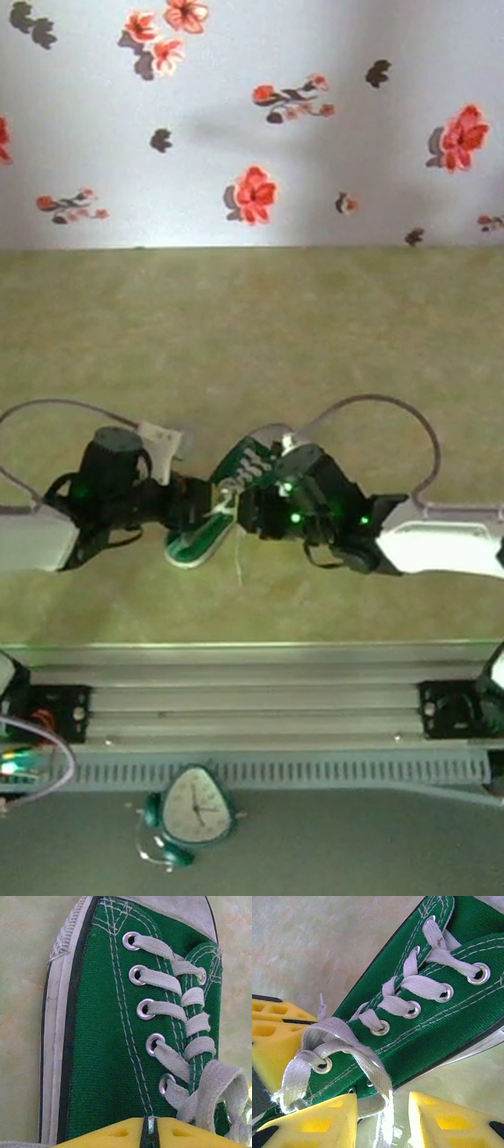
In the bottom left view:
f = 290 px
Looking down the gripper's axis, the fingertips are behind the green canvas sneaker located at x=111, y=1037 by 3.0 cm.
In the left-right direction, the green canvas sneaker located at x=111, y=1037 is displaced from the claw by 1.6 cm to the left.
